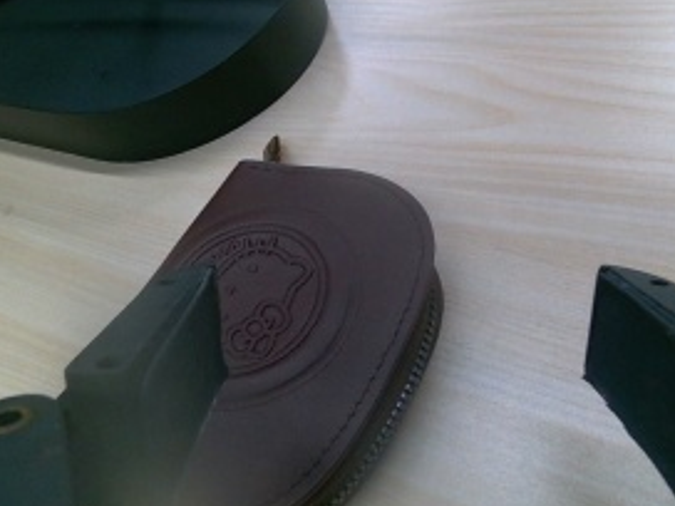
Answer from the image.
Estimate how far from the lens the spot at (487, 38) is. I need it in meters. Tell me briefly.
Measured from the camera, the spot at (487, 38) is 0.225 meters away.

Estimate how far from the lens the spot at (532, 189) is. I need it in meters. Tell me briefly.
Measured from the camera, the spot at (532, 189) is 0.177 meters away.

Estimate how far from the lens the spot at (490, 403) is. I need it in meters. Tell me briefly.
Measured from the camera, the spot at (490, 403) is 0.143 meters away.

Estimate how far from the lens the spot at (447, 28) is. I need it in meters. Tell me briefly.
Measured from the camera, the spot at (447, 28) is 0.235 meters away.

